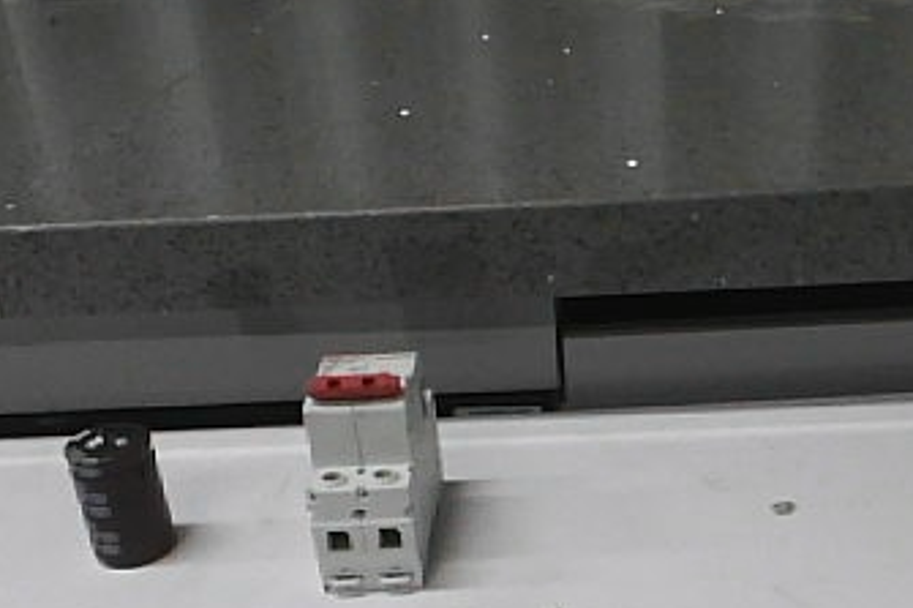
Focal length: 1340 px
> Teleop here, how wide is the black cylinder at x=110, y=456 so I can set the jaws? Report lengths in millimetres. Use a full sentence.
To grasp the black cylinder at x=110, y=456, the gripper must open about 28 millimetres.
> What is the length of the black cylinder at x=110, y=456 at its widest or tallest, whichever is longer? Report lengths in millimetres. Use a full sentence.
The length of the black cylinder at x=110, y=456 is about 52 millimetres.
